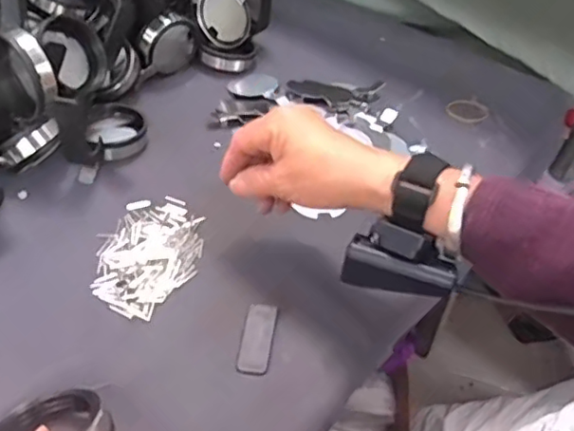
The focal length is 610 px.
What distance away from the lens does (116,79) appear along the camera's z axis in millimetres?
607

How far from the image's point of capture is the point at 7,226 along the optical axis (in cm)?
48.1

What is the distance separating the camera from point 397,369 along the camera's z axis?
87.9 centimetres

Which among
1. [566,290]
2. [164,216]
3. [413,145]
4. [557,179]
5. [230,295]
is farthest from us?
[557,179]

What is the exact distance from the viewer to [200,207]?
0.521 metres

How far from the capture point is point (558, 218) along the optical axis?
13.63 inches

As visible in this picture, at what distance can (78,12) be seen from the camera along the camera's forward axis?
597 millimetres

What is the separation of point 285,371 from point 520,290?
0.535ft

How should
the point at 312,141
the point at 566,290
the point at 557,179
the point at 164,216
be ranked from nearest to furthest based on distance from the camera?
the point at 566,290 → the point at 312,141 → the point at 164,216 → the point at 557,179

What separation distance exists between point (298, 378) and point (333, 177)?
0.139 metres

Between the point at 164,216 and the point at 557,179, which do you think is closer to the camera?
the point at 164,216

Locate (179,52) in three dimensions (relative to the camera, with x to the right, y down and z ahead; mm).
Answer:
(-120, -182, 676)

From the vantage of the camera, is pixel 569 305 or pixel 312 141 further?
pixel 312 141

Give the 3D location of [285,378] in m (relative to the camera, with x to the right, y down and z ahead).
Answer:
(-0.001, 0.111, 0.413)

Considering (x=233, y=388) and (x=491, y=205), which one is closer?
(x=491, y=205)

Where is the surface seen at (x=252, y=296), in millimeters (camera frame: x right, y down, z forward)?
(-26, 62, 461)

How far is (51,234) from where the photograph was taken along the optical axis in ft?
1.576

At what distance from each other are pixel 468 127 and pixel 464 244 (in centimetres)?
32.2

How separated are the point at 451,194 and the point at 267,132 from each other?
0.417 ft

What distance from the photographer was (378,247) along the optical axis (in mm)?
376

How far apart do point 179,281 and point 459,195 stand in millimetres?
220

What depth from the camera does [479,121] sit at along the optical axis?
659 mm

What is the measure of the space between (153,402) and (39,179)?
235mm
